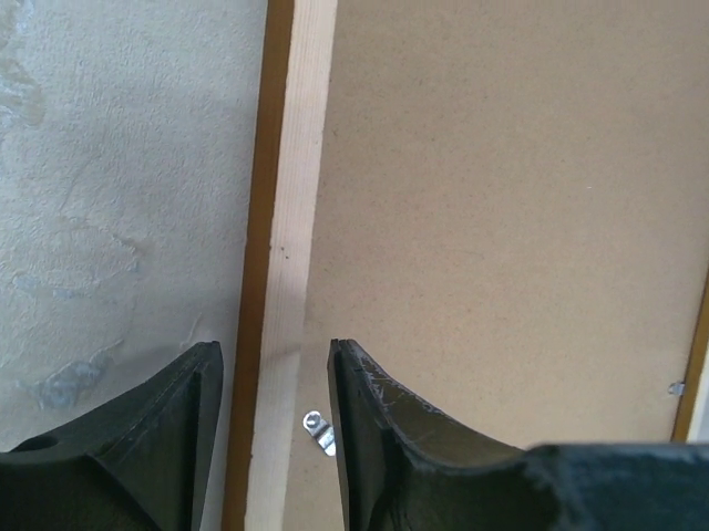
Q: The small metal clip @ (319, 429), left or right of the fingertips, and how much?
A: right by 0.6 in
